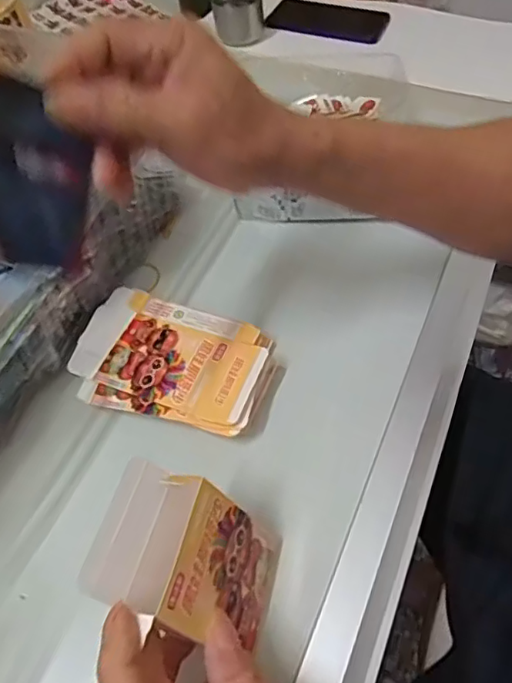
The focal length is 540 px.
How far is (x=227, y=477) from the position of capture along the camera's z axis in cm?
42.2

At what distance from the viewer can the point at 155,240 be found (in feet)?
1.714

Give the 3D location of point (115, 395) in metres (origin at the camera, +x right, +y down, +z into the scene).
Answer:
(-0.102, 0.037, 0.412)

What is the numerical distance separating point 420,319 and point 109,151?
1.045ft

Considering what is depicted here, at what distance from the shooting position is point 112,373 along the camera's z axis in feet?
1.377

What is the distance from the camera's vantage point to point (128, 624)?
0.877 ft

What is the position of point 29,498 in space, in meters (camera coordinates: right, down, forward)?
(-0.154, 0.105, 0.401)

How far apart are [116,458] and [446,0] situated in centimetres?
101.0

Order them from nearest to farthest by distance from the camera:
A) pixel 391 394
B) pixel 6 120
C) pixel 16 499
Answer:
pixel 6 120 → pixel 16 499 → pixel 391 394

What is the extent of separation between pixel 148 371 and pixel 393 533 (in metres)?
0.236

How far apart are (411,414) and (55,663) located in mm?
315

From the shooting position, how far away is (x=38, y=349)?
1.372ft

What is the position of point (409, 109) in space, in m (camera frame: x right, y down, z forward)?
(0.193, -0.291, 0.640)

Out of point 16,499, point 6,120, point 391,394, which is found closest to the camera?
point 6,120

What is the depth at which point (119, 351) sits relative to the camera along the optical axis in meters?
0.430

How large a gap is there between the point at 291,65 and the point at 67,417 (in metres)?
0.481

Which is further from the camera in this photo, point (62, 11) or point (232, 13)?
point (62, 11)

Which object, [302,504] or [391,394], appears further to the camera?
[391,394]

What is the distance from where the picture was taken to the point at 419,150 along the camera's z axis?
30.3 cm

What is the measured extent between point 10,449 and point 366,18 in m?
0.701

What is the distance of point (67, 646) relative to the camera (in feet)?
1.168

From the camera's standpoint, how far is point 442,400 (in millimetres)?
493

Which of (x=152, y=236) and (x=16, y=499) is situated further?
(x=152, y=236)
